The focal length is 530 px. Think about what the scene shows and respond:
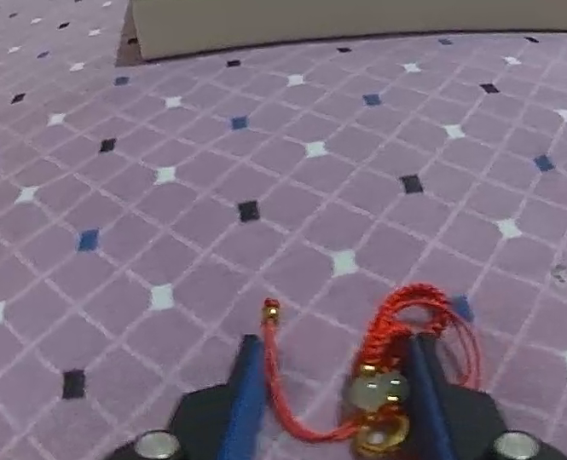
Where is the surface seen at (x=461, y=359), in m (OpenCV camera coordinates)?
(0.044, 0.033, 0.122)

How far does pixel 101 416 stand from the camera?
11.9cm

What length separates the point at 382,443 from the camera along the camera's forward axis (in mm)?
108

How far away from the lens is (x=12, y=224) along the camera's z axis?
16.6cm

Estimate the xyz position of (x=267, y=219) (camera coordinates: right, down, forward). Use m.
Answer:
(-0.005, -0.003, 0.162)

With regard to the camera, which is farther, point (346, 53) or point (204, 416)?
point (346, 53)

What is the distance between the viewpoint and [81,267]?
0.501ft

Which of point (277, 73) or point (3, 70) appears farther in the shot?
point (3, 70)

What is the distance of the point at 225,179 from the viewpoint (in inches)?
6.97

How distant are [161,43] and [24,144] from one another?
8.4cm

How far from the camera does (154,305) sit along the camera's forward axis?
0.14 meters

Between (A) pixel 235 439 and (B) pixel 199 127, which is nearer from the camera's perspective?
(A) pixel 235 439

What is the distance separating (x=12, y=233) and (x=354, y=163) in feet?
0.40

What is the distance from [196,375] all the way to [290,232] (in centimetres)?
5.3

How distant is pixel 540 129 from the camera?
0.612ft

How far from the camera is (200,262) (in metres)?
0.15

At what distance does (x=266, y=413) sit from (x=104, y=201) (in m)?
0.10

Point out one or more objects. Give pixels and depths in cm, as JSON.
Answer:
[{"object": "white tray", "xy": [393, 14], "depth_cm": 24.6}, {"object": "purple bedspread", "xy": [248, 163], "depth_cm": 18.2}]
